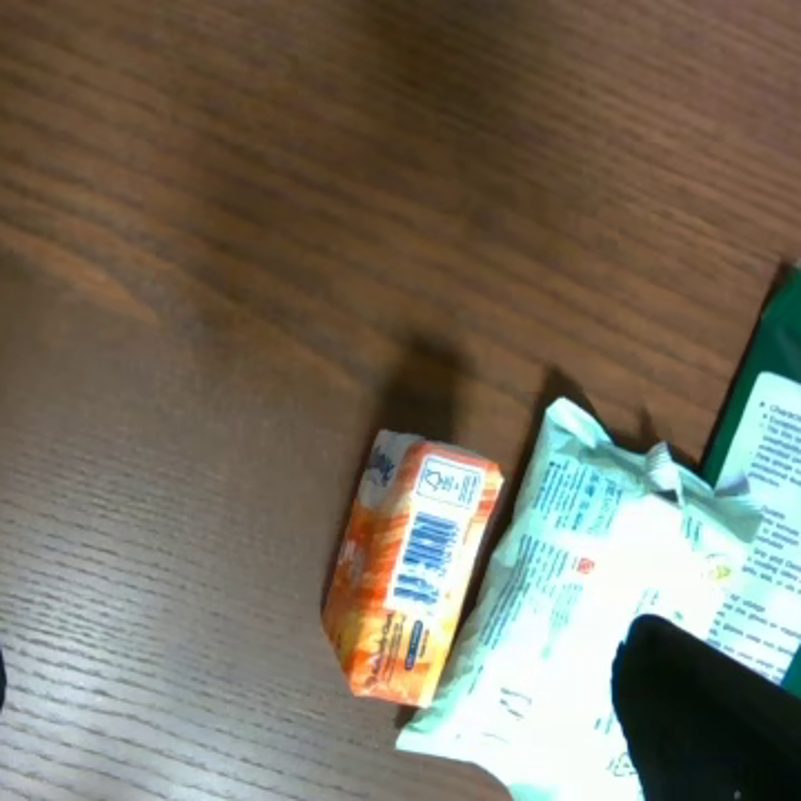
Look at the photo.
| the small orange box at (428, 488) estimated length | 7.4 cm. |
| nearer item, the pale green pouch at (621, 548) vs the small orange box at (428, 488) | The small orange box. |
| the small orange box at (428, 488) ↔ the pale green pouch at (621, 548) distance | 7.9 cm. |
